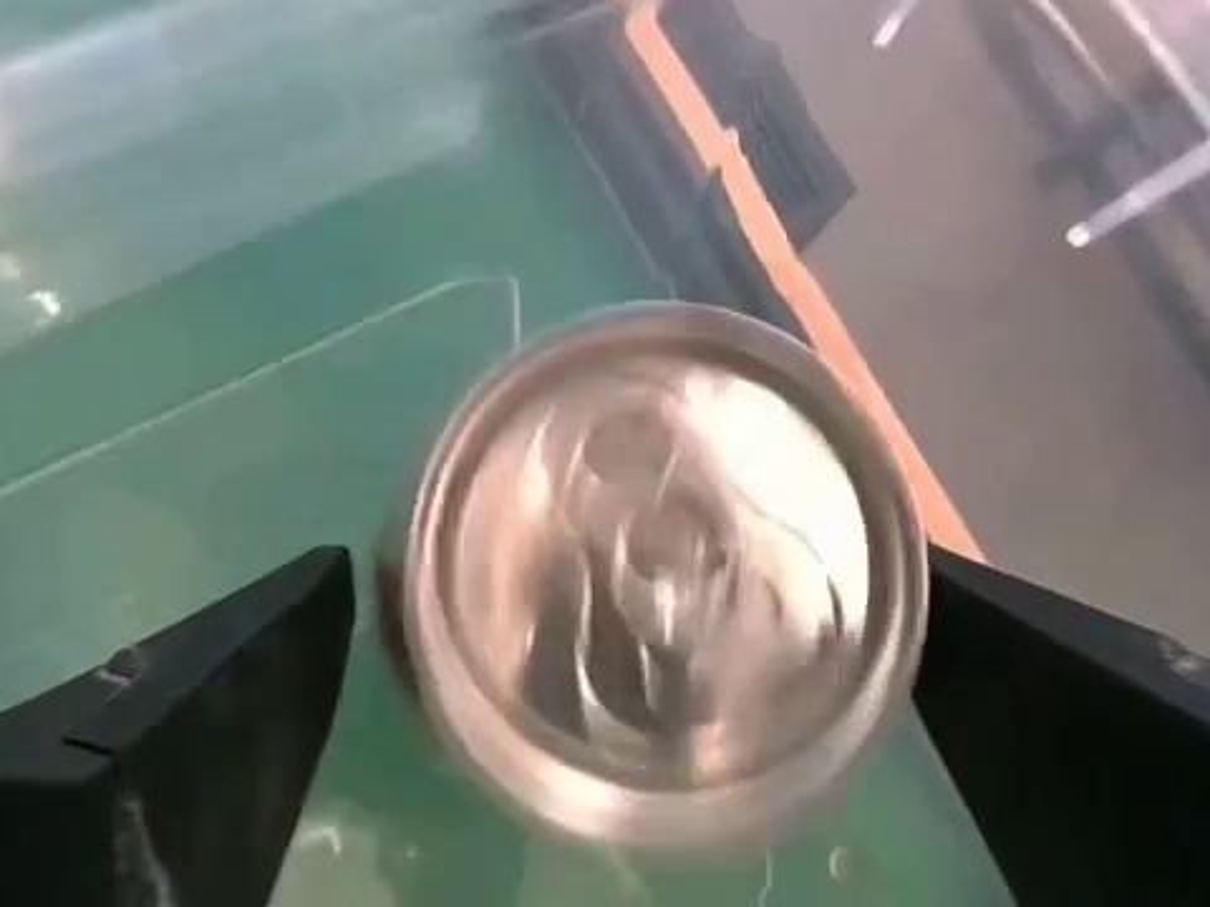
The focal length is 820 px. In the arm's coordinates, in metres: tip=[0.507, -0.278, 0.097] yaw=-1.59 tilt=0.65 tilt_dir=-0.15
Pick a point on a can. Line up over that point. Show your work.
Can: at (656, 580)
Going straight down, the gripper lands at: (644, 594)
Offset right in the image ≈ -0.001 m
Offset up in the image ≈ 0.000 m
Image right, in the arm's axes = (cos(yaw), sin(yaw)) = (cos(-1.59), sin(-1.59)) = (-0.019, -1.000)
Image up, in the arm's axes = (-sin(yaw), cos(yaw)) = (1.000, -0.019)
Move = offset right × image right + offset up × image up = -0.001 × (-0.019, -1.000) + 0.000 × (1.000, -0.019) = (0.000, 0.001) m
Goal = tip + move = (0.507, -0.278) + (0.000, 0.001) = (0.507, -0.277) m
Distance to move = √(0.000² + 0.001²) = 0.001 m
Already lined up (within 0.02 m)? 0.001 < 0.02, so yes
